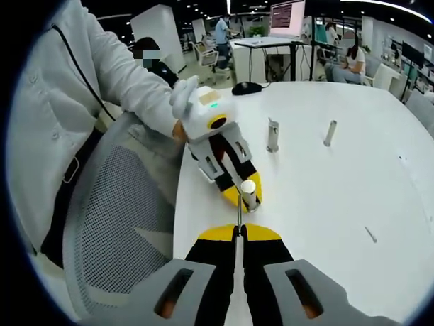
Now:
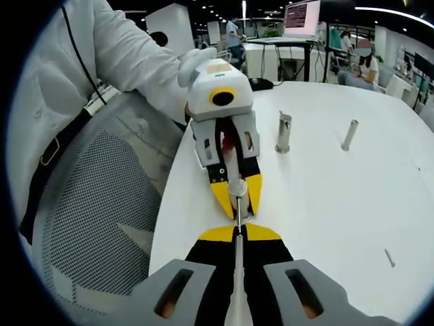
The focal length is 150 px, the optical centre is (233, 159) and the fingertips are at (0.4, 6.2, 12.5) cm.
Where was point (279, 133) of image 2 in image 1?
[269, 136]
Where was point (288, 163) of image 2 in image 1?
[278, 160]
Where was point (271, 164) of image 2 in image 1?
[264, 163]
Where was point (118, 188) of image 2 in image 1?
[134, 196]
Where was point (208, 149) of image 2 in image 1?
[210, 164]
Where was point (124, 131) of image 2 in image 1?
[134, 144]
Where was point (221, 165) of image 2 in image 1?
[225, 173]
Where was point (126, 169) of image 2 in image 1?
[139, 178]
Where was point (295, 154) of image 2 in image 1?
[283, 153]
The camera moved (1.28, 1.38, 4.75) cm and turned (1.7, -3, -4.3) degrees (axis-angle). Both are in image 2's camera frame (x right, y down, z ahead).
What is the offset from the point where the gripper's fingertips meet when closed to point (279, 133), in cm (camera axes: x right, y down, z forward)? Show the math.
Same point in image 1: (269, 136)
Lens distortion: too large to triangulate
Estimated depth ~ 23.1 cm
Right of the camera ~ 7.3 cm
Down from the camera ~ -4.1 cm
Offset = (right, down, depth) - fingertips = (7.3, -4.1, 23.1) - (0.4, 6.2, 12.5) = (6.9, -10.3, 10.6) cm
Between the fingers? no
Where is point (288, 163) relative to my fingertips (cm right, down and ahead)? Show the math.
Same point in image 1: (278, 160)
Lens distortion: small
Without the rotation = (278, 160) rotated by (-1.7, 3, 4.3) degrees = (286, 168)
Shift in y = 168 - 163 = 5 px, too small to triangulate
Estimated depth ~ 23.3 cm
Right of the camera ~ 8.8 cm
Down from the camera ~ 0.6 cm
Offset = (right, down, depth) - fingertips = (8.8, 0.6, 23.3) - (0.4, 6.2, 12.5) = (8.4, -5.6, 10.8) cm
Between the fingers? no
